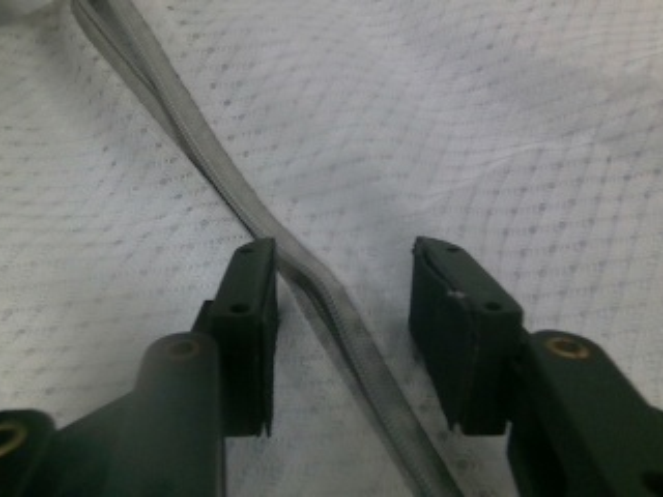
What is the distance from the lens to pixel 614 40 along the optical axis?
146 millimetres

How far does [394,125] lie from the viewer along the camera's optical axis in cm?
13.2

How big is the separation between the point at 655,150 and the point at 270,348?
0.396ft

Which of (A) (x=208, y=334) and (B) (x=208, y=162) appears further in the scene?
(B) (x=208, y=162)

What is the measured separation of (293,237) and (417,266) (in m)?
0.034

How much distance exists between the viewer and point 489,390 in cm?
7.3

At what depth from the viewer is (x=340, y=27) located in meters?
0.148

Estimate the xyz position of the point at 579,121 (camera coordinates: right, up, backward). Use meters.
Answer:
(0.071, 0.037, -0.133)

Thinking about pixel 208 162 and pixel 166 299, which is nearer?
pixel 166 299

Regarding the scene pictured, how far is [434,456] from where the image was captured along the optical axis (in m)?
0.084

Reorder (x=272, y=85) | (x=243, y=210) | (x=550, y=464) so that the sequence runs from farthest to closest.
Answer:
(x=272, y=85)
(x=243, y=210)
(x=550, y=464)

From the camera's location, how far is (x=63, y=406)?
0.088 m

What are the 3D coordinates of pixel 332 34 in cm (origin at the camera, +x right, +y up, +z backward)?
(0.0, 7.0, -14.7)

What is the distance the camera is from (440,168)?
0.128 metres

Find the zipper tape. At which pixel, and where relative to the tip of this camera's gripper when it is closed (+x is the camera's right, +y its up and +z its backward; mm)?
(324, 301), offset (-4, -3, 16)

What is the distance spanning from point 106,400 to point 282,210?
0.060 m

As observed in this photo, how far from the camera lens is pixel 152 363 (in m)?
0.064

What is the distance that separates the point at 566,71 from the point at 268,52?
0.092 metres
